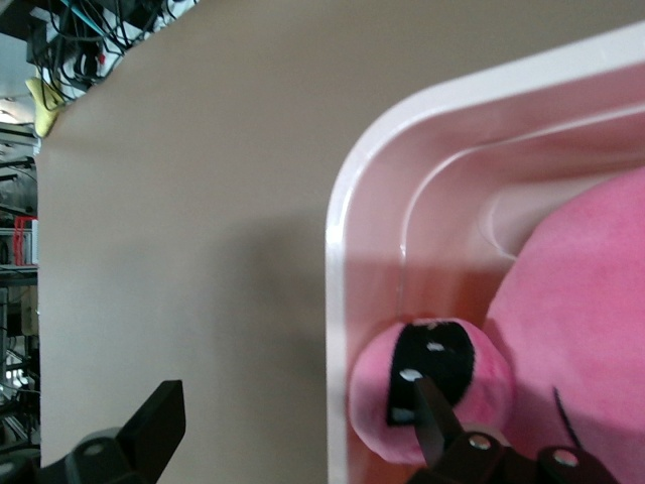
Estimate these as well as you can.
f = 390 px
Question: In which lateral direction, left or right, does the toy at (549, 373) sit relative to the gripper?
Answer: Right.

